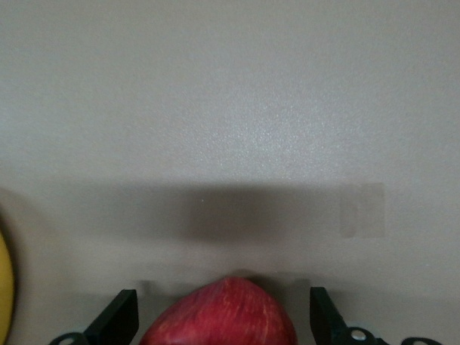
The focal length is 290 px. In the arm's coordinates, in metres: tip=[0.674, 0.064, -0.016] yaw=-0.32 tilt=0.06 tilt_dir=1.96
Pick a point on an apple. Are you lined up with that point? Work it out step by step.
Apple: at (229, 321)
Where the gripper would land: (225, 295)
Offset right in the image ~ 0.007 m
Offset up in the image ~ 0.009 m, ignoring height (the point only appears below the landing spot because of the viewpoint)
Image right, in the arm's axes = (cos(yaw), sin(yaw)) = (cos(-0.32), sin(-0.32)) = (0.949, -0.315)
Image up, in the arm's axes = (-sin(yaw), cos(yaw)) = (0.315, 0.949)
Move = offset right * image right + offset up * image up = 0.007 * (0.949, -0.315) + 0.009 * (0.315, 0.949) = (0.009, 0.006) m
New position = tip + move = (0.674, 0.064) + (0.009, 0.006) = (0.683, 0.070) m
Distance to move = sqrt(0.009**2 + 0.006**2) = 0.011 m
Lined up (within 0.02 m)? 0.011 < 0.02, so yes
